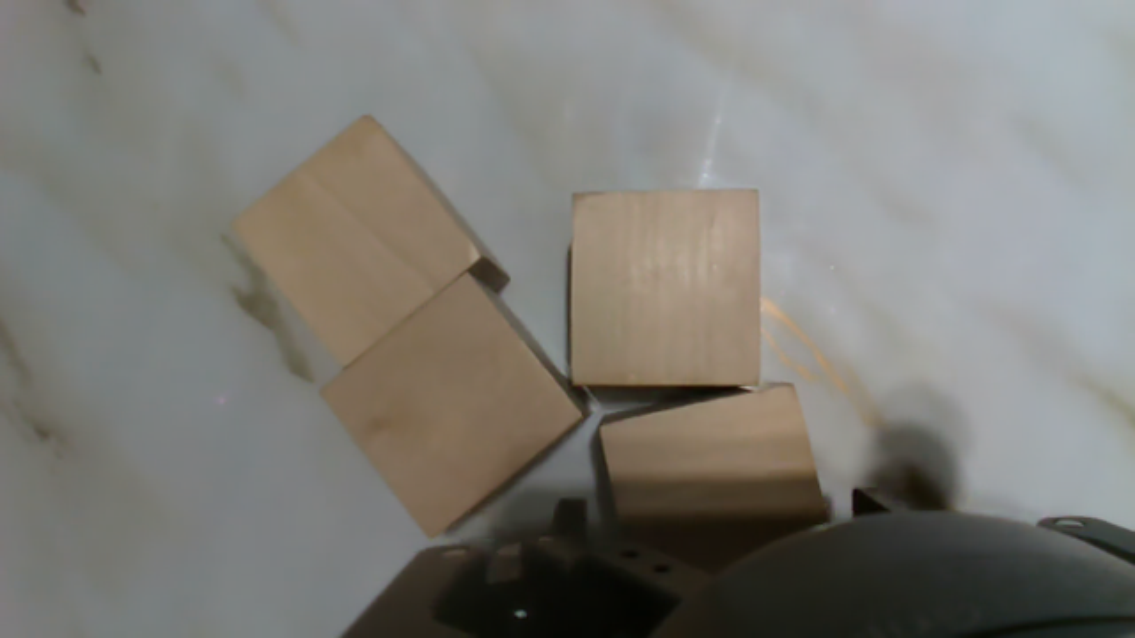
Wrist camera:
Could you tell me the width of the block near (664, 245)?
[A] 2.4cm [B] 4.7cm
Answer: B
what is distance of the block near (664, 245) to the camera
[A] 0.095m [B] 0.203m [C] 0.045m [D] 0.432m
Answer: B
